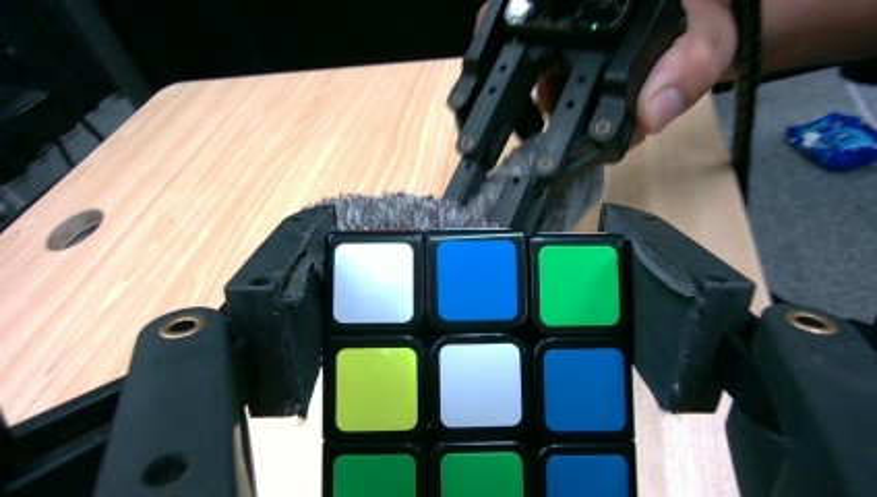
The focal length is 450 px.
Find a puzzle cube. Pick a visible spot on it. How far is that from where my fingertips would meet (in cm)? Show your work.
Where the fingertips would meet: at (479, 274), depth ≈ 11.2 cm
Puzzle cube: at (476, 363), depth ≈ 8.4 cm
Forward = object depth - fingertip depth = 8.4 - 11.2 = -2.8 cm
Right of the fingertips ≈ -0.3 cm
Down from the fingertips ≈ 1.5 cm
Total distance = sqrt(forward^2 + right^2 + down^2) = sqrt((-2.8)^2 + (-0.3)^2 + 1.5^2) = 3.2 cm
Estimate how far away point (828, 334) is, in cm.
6.4
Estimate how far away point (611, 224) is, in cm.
9.6
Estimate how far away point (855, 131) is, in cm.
126.9
